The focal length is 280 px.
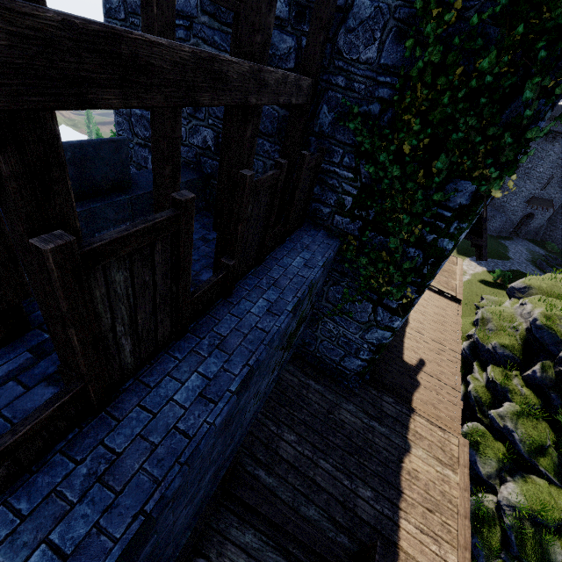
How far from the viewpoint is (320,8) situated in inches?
170

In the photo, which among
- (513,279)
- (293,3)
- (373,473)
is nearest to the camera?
(293,3)

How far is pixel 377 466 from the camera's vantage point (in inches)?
256

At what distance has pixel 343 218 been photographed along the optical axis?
616 centimetres

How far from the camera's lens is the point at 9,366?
3553 millimetres

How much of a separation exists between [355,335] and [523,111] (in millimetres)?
5363

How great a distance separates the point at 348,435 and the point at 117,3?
38.3ft

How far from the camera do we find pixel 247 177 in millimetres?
3061

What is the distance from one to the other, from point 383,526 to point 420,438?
2.44 m

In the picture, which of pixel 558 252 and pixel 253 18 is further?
pixel 558 252

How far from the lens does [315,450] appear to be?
648cm

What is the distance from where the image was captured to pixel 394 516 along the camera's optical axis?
19.0 ft

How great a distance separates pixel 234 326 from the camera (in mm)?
3586

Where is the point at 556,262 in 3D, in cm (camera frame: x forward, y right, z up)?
(3512, 3441, 236)

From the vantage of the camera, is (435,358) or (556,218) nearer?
(435,358)

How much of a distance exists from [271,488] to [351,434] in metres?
2.36

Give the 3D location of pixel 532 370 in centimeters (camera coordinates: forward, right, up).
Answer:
(1400, 1253, -444)

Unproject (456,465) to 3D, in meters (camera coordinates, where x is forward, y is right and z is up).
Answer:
(6.96, 4.34, -4.58)

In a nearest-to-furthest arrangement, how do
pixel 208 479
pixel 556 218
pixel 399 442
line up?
pixel 208 479 < pixel 399 442 < pixel 556 218

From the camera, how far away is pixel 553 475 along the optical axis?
11.2 metres

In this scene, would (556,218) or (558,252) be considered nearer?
(558,252)

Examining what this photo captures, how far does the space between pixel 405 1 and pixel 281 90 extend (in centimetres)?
254

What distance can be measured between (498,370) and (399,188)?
49.4 ft
